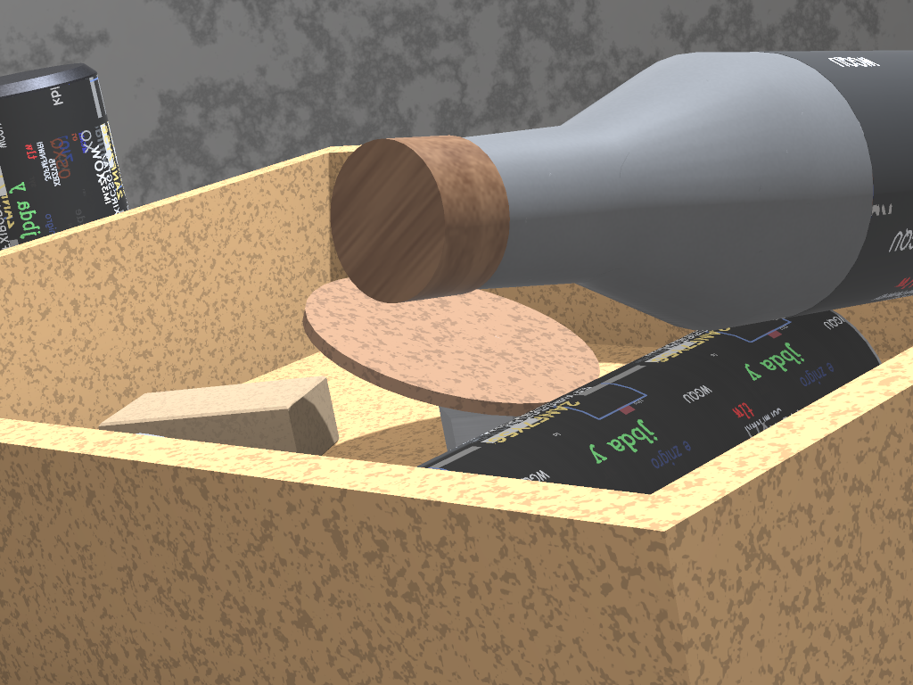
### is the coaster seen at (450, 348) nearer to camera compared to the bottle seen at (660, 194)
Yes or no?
no

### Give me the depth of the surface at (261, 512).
Relative to the camera, the surface at (261, 512) sits at a depth of 343 mm.

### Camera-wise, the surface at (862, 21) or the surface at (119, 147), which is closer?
In this photo, of the surface at (862, 21) and the surface at (119, 147), the one closer to the camera is the surface at (119, 147).

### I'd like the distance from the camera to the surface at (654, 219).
The estimated depth of the surface at (654, 219) from the camera is 384 mm.

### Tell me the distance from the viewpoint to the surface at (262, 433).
The z-distance from the camera to the surface at (262, 433) is 589 mm.

